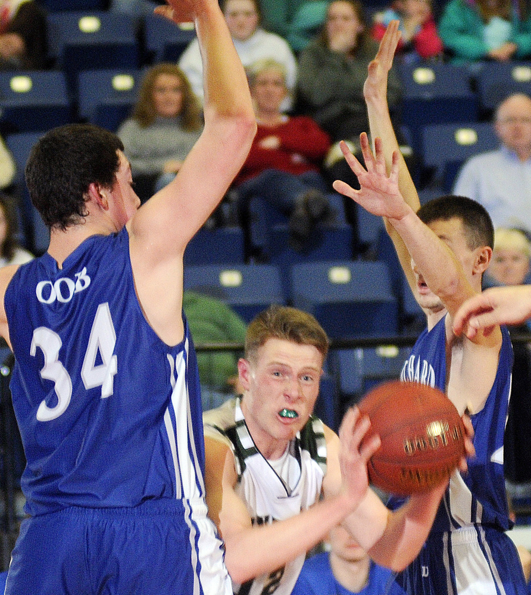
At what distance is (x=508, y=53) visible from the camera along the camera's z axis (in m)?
18.8

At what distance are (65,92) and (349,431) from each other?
435 inches

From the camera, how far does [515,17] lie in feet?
62.2

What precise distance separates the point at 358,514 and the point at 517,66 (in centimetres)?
1225

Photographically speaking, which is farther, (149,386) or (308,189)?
(308,189)

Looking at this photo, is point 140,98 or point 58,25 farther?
point 58,25

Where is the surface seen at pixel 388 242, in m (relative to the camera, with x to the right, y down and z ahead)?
(0.94, -0.42, 14.27)

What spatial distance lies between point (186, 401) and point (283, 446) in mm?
1640

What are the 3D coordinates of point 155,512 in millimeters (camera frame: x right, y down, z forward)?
(-287, 559, 4871)

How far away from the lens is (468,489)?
20.6ft

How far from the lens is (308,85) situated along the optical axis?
633 inches

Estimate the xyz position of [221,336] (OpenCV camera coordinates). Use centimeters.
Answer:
(-26, 23, 1127)

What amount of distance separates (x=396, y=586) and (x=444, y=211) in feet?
4.49

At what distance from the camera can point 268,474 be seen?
650 centimetres

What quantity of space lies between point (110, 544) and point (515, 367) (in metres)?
5.77

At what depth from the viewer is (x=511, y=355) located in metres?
6.43

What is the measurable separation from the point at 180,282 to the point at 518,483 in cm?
567

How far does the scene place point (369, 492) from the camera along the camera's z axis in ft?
20.3

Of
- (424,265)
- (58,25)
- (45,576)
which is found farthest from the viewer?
(58,25)

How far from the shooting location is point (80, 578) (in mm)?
4746

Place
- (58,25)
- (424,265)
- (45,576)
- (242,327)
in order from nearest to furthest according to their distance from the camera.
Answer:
(45,576) → (424,265) → (242,327) → (58,25)

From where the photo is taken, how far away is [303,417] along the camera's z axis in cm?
643

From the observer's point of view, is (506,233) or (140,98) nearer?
(506,233)
